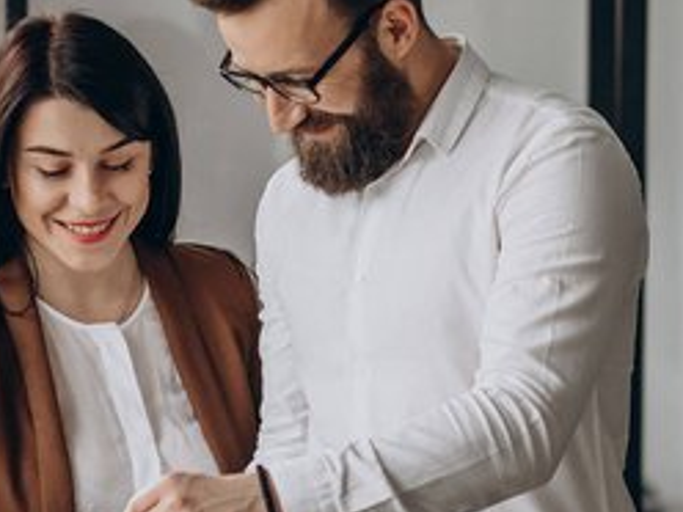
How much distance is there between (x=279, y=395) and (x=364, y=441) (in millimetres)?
430

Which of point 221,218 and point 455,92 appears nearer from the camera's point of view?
point 455,92

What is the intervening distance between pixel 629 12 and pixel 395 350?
138cm

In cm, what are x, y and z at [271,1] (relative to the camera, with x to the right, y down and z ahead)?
(-7, -25, 225)

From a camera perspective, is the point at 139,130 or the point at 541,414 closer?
the point at 541,414

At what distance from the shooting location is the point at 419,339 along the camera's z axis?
7.43ft

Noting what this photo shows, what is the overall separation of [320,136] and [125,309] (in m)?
0.42

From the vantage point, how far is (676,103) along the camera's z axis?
3.53 m

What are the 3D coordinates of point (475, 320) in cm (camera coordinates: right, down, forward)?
(14, 7, 227)

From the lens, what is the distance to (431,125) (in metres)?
2.30

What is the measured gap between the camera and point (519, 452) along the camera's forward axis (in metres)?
2.06

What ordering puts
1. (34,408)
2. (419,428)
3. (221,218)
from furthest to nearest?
1. (221,218)
2. (34,408)
3. (419,428)

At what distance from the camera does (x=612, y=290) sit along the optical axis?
2184mm

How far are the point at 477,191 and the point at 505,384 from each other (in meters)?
0.25

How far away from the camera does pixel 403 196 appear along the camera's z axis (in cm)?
231

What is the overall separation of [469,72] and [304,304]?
1.00 feet

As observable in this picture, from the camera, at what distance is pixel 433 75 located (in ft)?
7.63

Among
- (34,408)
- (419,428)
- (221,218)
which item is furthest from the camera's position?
(221,218)

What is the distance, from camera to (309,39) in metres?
2.25

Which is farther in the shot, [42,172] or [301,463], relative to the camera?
[42,172]

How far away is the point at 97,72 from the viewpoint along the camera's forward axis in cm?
249

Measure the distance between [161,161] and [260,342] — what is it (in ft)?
0.78

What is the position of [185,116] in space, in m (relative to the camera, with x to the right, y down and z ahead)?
(-0.24, -0.22, 3.55)
